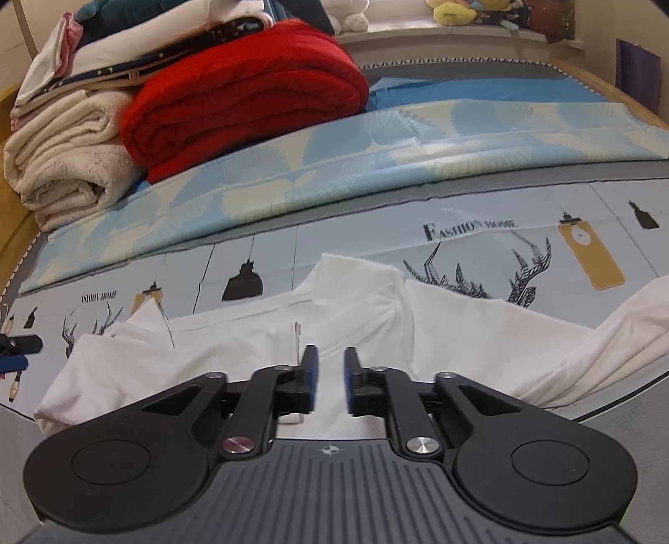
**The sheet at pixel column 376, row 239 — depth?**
~14.9 inches

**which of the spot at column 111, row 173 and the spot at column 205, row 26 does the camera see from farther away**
The spot at column 111, row 173

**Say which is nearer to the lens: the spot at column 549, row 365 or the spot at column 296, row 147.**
The spot at column 549, row 365

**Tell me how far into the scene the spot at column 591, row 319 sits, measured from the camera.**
~9.5 inches

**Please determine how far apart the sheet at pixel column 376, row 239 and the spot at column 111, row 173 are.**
~26.0 inches

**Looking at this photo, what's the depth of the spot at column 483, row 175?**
~16.2 inches

